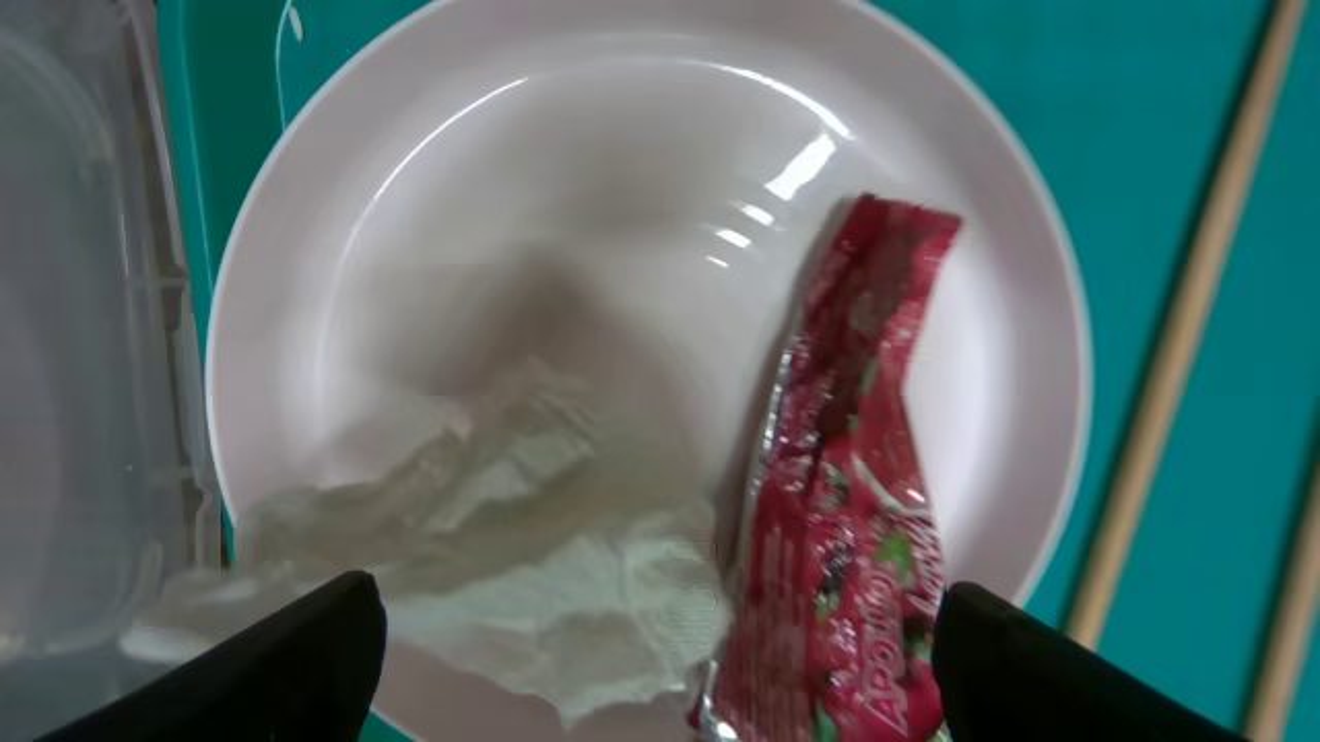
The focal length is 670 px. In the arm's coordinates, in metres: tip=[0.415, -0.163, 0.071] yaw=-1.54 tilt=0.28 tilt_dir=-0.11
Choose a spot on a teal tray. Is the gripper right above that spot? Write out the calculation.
Teal tray: at (1106, 75)
Spot straight below the gripper: (647, 475)
Offset right in the image ~ 0.106 m
Offset up in the image ~ 0.092 m
Image right, in the arm's axes = (cos(yaw), sin(yaw)) = (cos(-1.54), sin(-1.54)) = (0.031, -1.000)
Image up, in the arm's axes = (-sin(yaw), cos(yaw)) = (1.000, 0.031)
Move = offset right * image right + offset up * image up = 0.106 * (0.031, -1.000) + 0.092 * (1.000, 0.031) = (0.095, -0.103) m
Goal = tip + move = (0.415, -0.163) + (0.095, -0.103) = (0.510, -0.266) m
Length of the move = sqrt(0.095**2 + (-0.103)**2) = 0.140 m
Lined up (within 0.02 m)? 0.140 >= 0.02, so no
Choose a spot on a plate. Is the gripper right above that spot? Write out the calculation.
Plate: at (551, 186)
Spot straight below the gripper: (647, 475)
Offset right in the image ~ -0.022 m
Offset up in the image ~ 0.064 m
Image right, in the arm's axes = (cos(yaw), sin(yaw)) = (cos(-1.54), sin(-1.54)) = (0.031, -1.000)
Image up, in the arm's axes = (-sin(yaw), cos(yaw)) = (1.000, 0.031)
Move = offset right * image right + offset up * image up = -0.022 * (0.031, -1.000) + 0.064 * (1.000, 0.031) = (0.063, 0.024) m
Goal = tip + move = (0.415, -0.163) + (0.063, 0.024) = (0.478, -0.139) m
Length of the move = sqrt(0.063**2 + 0.024**2) = 0.067 m
Lined up (within 0.02 m)? 0.067 >= 0.02, so no
